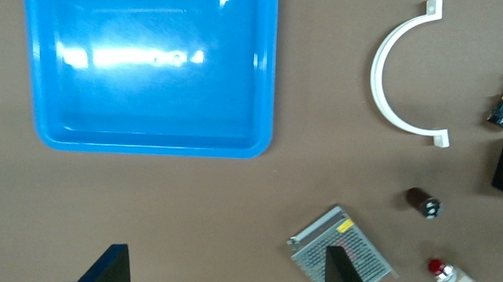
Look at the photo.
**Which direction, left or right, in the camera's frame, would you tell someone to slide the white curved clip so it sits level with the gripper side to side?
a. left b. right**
a

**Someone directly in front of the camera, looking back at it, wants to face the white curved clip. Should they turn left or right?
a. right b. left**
b

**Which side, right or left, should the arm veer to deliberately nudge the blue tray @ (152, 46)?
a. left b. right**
a

